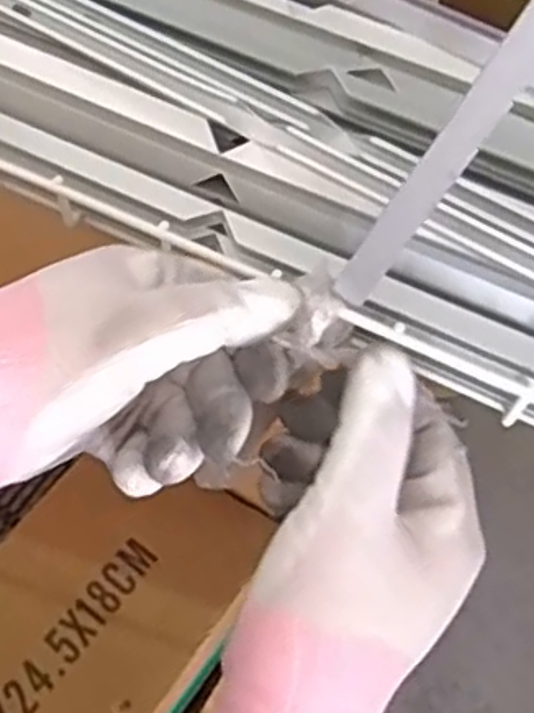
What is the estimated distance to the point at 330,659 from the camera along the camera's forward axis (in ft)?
1.01

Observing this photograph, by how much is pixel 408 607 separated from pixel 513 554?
58.3 cm

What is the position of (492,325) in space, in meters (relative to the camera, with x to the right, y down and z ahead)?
(0.077, -0.012, 0.334)

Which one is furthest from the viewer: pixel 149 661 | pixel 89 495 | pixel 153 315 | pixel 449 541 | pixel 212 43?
pixel 89 495

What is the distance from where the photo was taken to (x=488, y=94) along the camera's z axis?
0.24m

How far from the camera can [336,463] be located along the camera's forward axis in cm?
30.8

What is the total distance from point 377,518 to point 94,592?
234 millimetres

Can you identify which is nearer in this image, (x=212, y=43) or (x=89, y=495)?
(x=212, y=43)

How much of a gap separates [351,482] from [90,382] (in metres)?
0.09

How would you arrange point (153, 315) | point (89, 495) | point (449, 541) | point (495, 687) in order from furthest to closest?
point (495, 687) > point (89, 495) > point (449, 541) > point (153, 315)

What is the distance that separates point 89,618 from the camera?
1.612 feet

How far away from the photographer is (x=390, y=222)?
0.933 ft

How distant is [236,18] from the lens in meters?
0.37

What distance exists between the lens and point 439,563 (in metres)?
0.33

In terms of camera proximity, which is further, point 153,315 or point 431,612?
point 431,612

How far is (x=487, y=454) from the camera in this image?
0.90 metres

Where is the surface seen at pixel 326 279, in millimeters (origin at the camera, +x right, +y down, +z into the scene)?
(20, -26, 316)

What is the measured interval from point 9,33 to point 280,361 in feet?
0.57

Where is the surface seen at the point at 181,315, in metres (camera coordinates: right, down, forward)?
(-0.027, -0.013, 0.293)

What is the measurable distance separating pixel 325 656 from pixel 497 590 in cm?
59.6

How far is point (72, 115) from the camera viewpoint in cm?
35.7

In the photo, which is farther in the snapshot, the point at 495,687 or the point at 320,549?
the point at 495,687

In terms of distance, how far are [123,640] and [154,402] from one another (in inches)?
7.15
